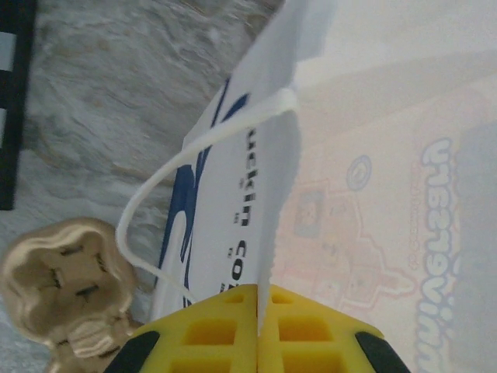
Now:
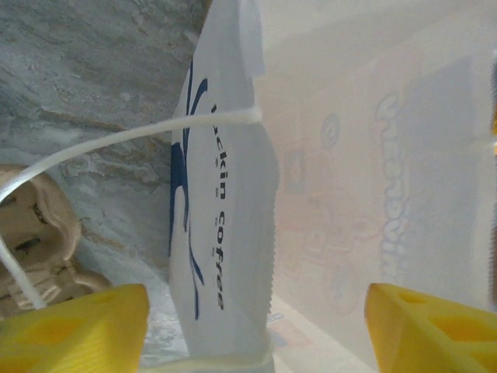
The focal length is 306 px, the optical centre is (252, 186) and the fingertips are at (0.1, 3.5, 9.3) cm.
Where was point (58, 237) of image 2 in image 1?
[115, 287]
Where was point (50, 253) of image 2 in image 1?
[108, 303]
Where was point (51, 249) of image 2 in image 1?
[109, 299]
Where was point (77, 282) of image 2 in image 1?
[129, 334]
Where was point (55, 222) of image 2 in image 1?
[115, 272]
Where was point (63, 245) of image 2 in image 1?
[120, 295]
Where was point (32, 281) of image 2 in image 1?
[89, 330]
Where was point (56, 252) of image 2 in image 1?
[113, 302]
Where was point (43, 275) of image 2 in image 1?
[100, 325]
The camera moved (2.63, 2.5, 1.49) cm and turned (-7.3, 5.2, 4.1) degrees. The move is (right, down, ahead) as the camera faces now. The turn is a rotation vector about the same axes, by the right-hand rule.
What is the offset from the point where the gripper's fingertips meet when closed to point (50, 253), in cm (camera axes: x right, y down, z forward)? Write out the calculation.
Match in image 1: (108, 303)
Lens distortion: small
Corrected for the turn = (108, 303) rotated by (7.3, -5.2, -4.1) degrees = (87, 275)
Shift in x = 87 - 50 = 37 px
Pixels from centre = 87 - 252 = -165 px
Depth = (focal length * move right - pixels from centre * move ahead) / shift = (306 * 2.63 - (-165) * 1.49) / 37 = (804.78 - (-245.85)) / 37 = 1050.63 / 37 = 28.4 cm
Right of the camera: about -19.0 cm
Down from the camera: about 6.3 cm
Offset = (right, down, depth) - fingertips = (-19.0, 6.3, 28.4) - (0.1, 3.5, 9.3) = (-19.1, 2.8, 19.1) cm
Between the fingers? no
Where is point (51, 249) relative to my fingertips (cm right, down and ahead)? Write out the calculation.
Match in image 1: (109, 299)
Lens distortion: small
Corrected for the turn = (109, 299) rotated by (7.3, -5.2, -4.1) degrees = (88, 271)
Shift in x = 88 - 51 = 37 px
Pixels from centre = 88 - 252 = -164 px
Depth = (focal length * move right - pixels from centre * move ahead) / shift = (306 * 2.63 - (-164) * 1.49) / 37 = (804.78 - (-244.36)) / 37 = 1049.14 / 37 = 28.4 cm
Right of the camera: about -18.9 cm
Down from the camera: about 5.9 cm
Offset = (right, down, depth) - fingertips = (-18.9, 5.9, 28.4) - (0.1, 3.5, 9.3) = (-19.0, 2.4, 19.1) cm
Between the fingers? no
